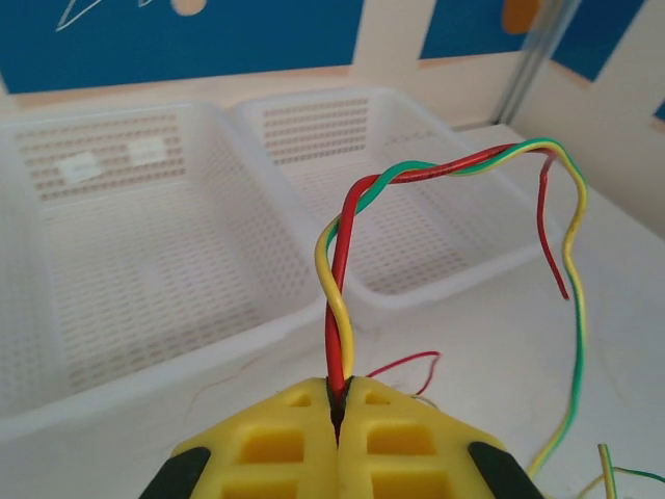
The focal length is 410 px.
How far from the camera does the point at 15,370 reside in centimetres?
29.4

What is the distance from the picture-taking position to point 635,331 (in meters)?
0.486

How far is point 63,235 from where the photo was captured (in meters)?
0.446

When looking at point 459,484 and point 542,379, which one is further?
point 542,379

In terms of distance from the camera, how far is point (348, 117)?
597 mm

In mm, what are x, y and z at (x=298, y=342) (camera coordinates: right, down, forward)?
(-34, 93, 409)

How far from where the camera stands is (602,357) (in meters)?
0.453

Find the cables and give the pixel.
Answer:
[334, 312]

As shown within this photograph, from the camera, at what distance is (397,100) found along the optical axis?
59.5 cm

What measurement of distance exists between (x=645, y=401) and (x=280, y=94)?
559 mm

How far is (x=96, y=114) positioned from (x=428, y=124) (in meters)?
0.408

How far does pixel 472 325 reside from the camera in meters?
0.455

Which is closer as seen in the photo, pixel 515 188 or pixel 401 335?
pixel 401 335

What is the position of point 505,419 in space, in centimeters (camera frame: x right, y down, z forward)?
(16.3, 16.1, 38.4)

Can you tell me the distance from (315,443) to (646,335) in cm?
56.9

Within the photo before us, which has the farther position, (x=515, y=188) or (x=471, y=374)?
(x=515, y=188)

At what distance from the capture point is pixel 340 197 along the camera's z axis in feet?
1.852

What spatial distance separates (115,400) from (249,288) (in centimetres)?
19.9
